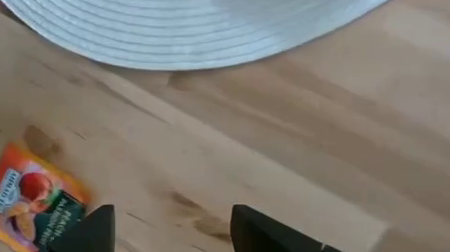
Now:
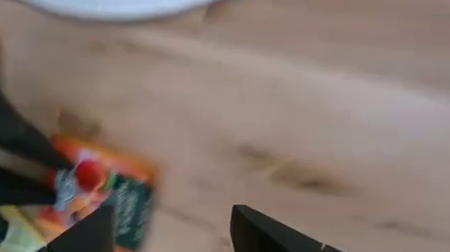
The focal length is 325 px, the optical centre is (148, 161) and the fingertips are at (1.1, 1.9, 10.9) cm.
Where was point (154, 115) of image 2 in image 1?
[106, 150]
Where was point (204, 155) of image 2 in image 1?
[139, 193]
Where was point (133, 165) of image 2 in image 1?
[74, 187]
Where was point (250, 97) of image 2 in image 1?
[188, 155]
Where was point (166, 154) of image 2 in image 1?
[107, 184]
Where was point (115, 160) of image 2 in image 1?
[59, 179]
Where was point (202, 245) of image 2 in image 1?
out of view
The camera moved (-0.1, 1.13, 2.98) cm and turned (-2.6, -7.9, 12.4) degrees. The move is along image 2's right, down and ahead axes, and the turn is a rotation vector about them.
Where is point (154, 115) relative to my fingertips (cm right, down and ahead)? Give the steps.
Match in image 1: (106, 150)
Lens distortion: small
Without the rotation = (106, 150) rotated by (2.6, 7.9, -12.4) degrees = (148, 140)
Parallax in y = 140 - 115 = 25 px
Pixels from centre = 140 - 161 = -21 px
Depth = (focal length * move down - pixels from centre * move ahead) / parallax = (325 * 1.13 - (-21) * 2.98) / 25 = (367.25 - (-62.58)) / 25 = 429.83 / 25 = 17.2 cm
Right of the camera = (x - centre x) * depth / focal length = (154 - 148) * 17.2 / 325 = 0.3 cm
Down from the camera = (y - centre y) * depth / focal length = (115 - 161) * 17.2 / 325 = -2.4 cm
From the fingertips = (right, down, depth) - fingertips = (0.3, -2.4, 17.2) - (1.1, 1.9, 10.9) = (-0.8, -4.3, 6.3) cm
If I closed now, would that point be between the fingertips? no
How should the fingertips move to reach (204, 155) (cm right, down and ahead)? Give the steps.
Match in image 1: (139, 193)
Lens distortion: small
Without the rotation = (139, 193) rotated by (2.6, 7.9, -12.4) degrees = (189, 175)
Parallax in y = 175 - 155 = 20 px
Pixels from centre = 175 - 161 = 14 px
Depth = (focal length * move down - pixels from centre * move ahead) / parallax = (325 * 1.13 - 14 * 2.98) / 20 = (367.25 - 41.72) / 20 = 325.53 / 20 = 16.3 cm
Right of the camera = (x - centre x) * depth / focal length = (204 - 148) * 16.3 / 325 = 2.8 cm
Down from the camera = (y - centre y) * depth / focal length = (155 - 161) * 16.3 / 325 = -0.3 cm
From the fingertips = (right, down, depth) - fingertips = (2.8, -0.3, 16.3) - (1.1, 1.9, 10.9) = (1.7, -2.2, 5.4) cm
If I closed now, would that point be between the fingertips? no
